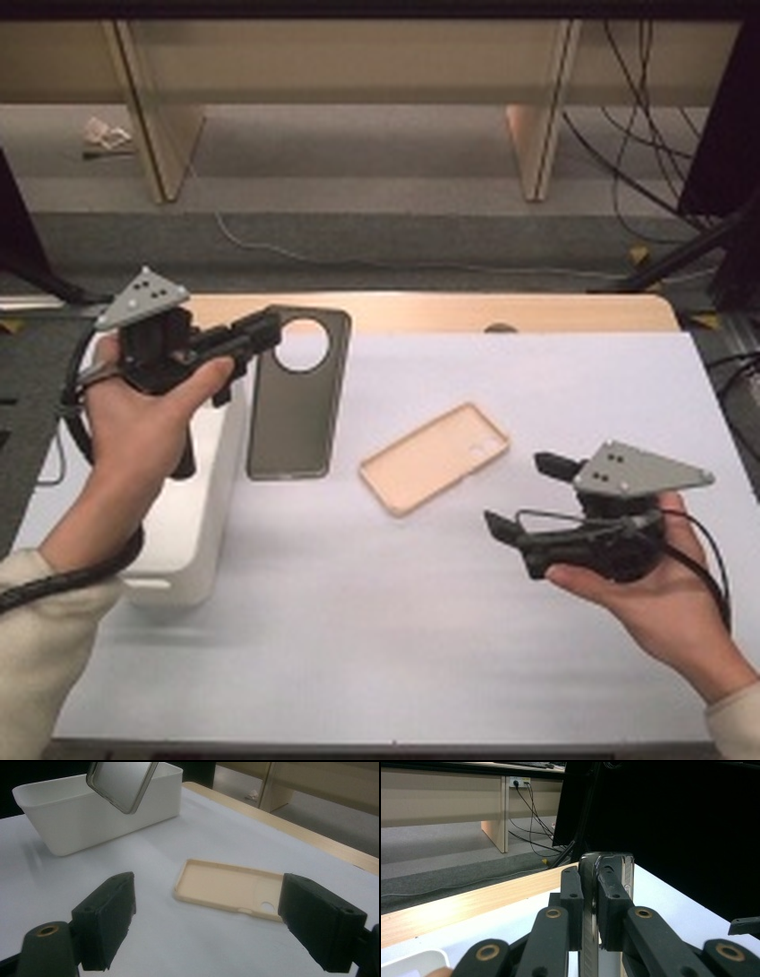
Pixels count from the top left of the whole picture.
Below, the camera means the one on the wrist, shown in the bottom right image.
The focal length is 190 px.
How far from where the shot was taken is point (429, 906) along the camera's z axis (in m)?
0.39

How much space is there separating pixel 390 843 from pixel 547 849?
1329 millimetres

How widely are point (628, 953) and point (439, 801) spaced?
1617mm

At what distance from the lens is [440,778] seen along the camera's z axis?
1.24m

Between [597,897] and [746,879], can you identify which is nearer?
[597,897]

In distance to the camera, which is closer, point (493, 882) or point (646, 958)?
point (646, 958)

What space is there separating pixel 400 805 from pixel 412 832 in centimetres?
75.7

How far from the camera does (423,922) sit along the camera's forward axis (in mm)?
358

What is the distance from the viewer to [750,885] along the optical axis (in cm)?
84.1

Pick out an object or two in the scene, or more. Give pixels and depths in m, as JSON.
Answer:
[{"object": "dark phone case", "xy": [606, 863], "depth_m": 0.110}, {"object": "white tabletop", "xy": [666, 896], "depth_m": 0.527}]

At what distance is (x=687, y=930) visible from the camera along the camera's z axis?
0.43m

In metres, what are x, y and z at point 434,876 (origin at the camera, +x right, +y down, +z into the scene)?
(-0.981, 0.053, 1.387)

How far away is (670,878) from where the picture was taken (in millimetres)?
1109

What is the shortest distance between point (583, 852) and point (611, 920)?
5.038 ft

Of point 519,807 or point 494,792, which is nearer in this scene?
point 494,792

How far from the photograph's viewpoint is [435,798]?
4.232 ft

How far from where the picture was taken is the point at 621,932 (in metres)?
0.08

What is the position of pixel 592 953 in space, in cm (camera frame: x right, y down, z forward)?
(1.1, 4.2, 9.8)
